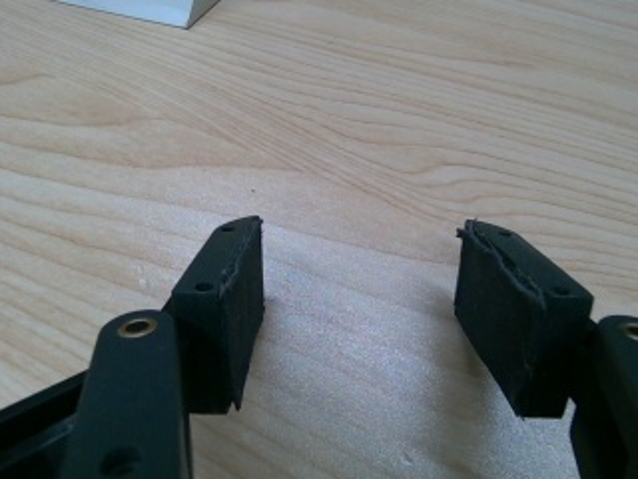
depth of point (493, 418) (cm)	9.3
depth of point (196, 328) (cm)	6.8
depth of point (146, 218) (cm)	12.4
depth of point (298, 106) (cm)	15.5
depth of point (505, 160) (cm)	13.9
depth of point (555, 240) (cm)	12.0
